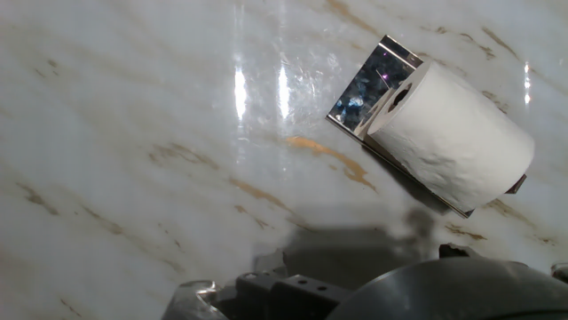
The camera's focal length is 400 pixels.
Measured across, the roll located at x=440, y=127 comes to 0.120 meters.
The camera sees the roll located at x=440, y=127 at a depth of 0.313 meters.
